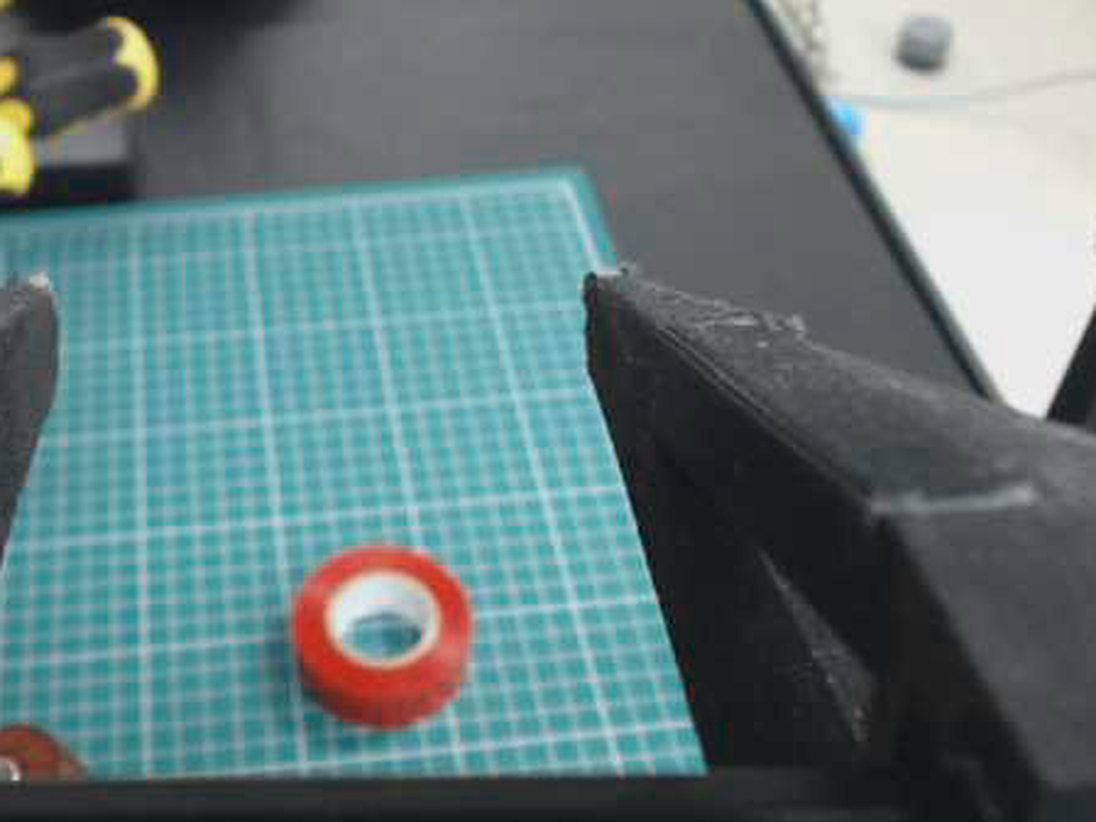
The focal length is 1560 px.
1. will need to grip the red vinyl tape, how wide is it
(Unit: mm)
58
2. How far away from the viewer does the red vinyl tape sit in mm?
535
